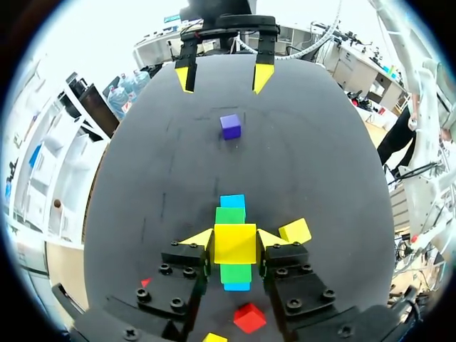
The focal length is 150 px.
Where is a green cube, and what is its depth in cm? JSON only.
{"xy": [231, 273], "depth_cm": 12.4}
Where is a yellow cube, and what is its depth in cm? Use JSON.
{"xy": [235, 241], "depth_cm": 10.3}
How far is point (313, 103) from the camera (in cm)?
31.1
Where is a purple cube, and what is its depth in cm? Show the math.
Pixel: (230, 122)
Endpoints: (229, 115), (233, 138)
Size in pixels = √((233 - 229)² + (138 - 115)²) = 23 px
Real size ≈ 4.1 cm
Depth = focal length · real size / size in pixels = 150 · 4.1 / 23 = 26.7 cm
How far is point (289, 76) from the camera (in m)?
0.370
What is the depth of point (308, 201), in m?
0.211
